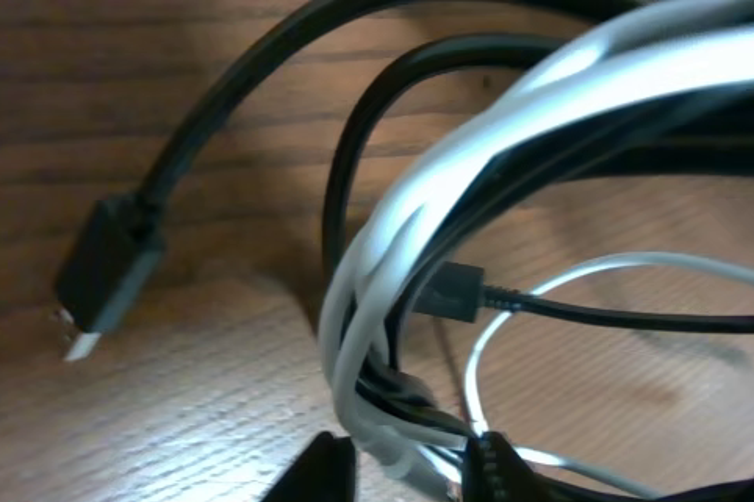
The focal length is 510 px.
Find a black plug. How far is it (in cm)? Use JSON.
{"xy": [118, 251], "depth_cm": 10.6}
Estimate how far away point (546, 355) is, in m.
0.190
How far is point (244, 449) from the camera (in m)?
0.136
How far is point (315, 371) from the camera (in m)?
0.145
